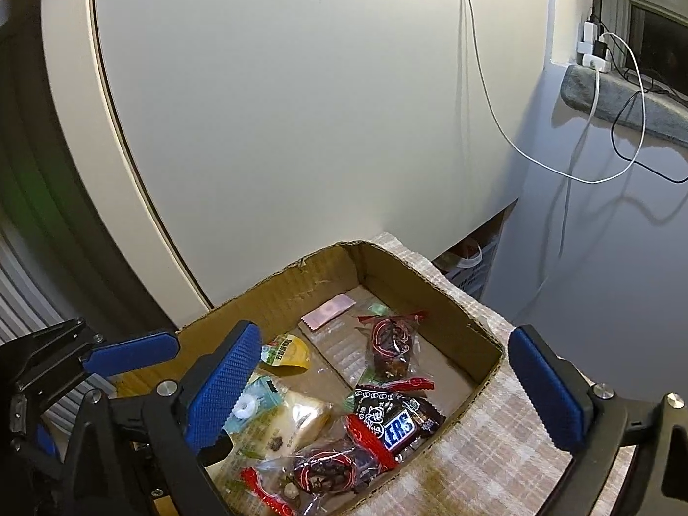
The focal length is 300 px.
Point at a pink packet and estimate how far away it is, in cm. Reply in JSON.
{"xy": [330, 310], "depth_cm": 27.7}
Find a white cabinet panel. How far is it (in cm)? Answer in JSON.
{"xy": [293, 116], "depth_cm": 24.7}
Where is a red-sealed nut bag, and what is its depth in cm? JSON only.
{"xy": [327, 470], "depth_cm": 13.5}
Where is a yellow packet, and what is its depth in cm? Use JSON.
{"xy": [288, 352], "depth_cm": 23.9}
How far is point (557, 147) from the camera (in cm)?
51.3
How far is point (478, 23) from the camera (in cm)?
30.2
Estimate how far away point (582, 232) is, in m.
0.550
